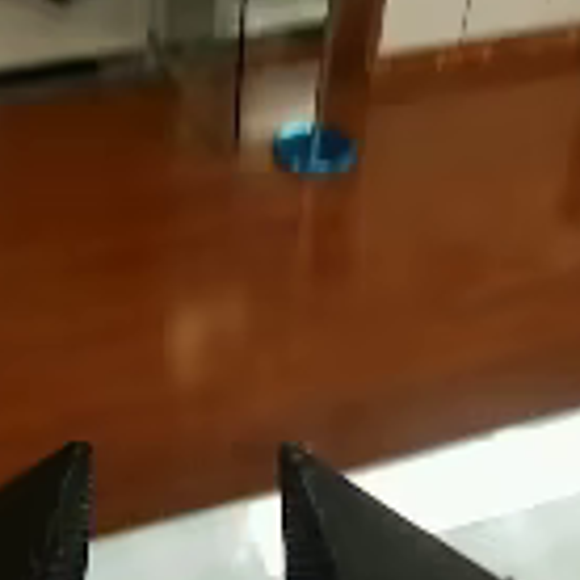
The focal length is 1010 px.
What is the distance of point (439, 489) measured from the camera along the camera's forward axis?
3.147 ft

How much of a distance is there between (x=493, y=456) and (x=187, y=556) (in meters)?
0.32

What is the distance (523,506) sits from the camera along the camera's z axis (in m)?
0.95

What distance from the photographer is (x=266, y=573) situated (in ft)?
2.85

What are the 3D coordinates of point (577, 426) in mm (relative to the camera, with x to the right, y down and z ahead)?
(287, 137, 1037)

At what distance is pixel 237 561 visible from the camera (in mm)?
876

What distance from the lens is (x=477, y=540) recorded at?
3.012 feet

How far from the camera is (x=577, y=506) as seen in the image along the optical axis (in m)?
0.96

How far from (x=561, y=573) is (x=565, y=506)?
0.08 m

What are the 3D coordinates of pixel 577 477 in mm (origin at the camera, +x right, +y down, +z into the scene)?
(273, 179, 985)

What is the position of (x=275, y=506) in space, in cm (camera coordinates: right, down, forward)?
(-1.3, 19.9, 92.6)

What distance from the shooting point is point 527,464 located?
992mm

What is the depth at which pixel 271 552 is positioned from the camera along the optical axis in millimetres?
885

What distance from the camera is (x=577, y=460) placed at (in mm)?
1003
